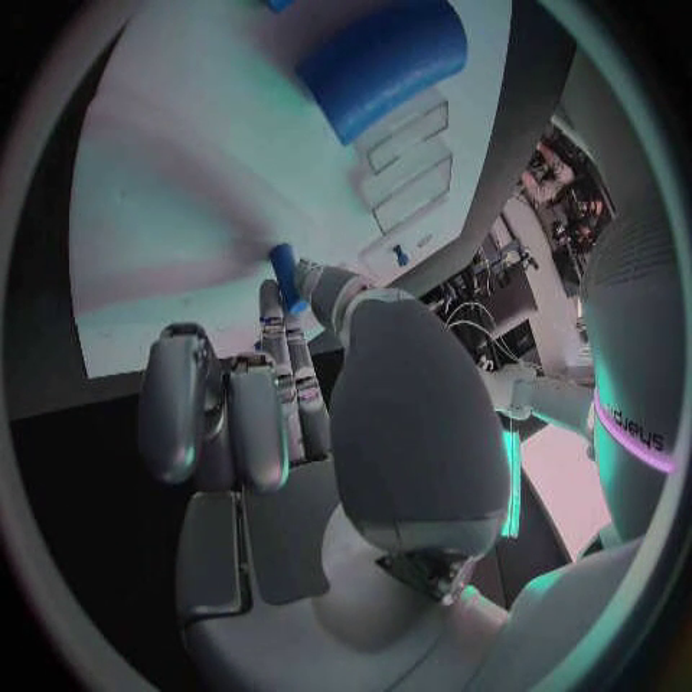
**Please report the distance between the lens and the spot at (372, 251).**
20.3 centimeters

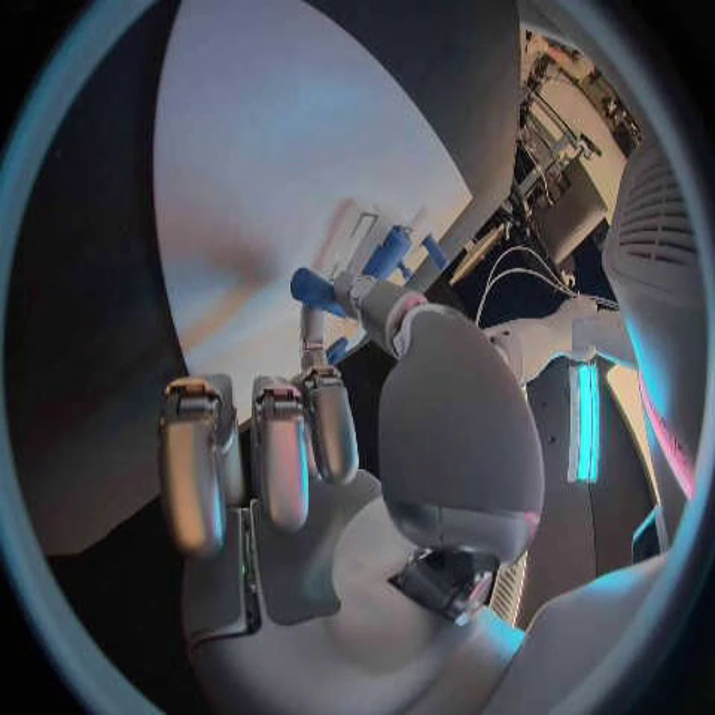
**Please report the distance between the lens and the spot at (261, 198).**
7.7 centimeters

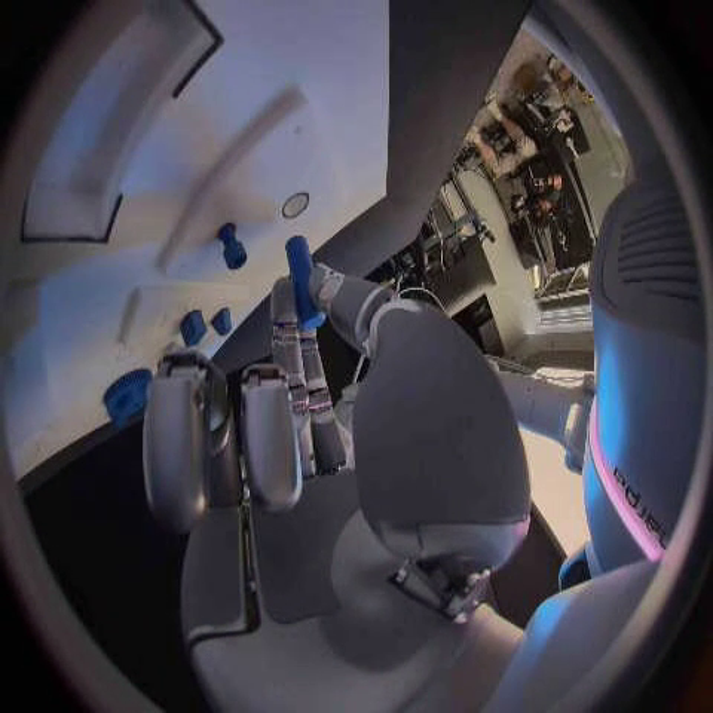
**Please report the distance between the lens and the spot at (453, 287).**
134.2 centimeters

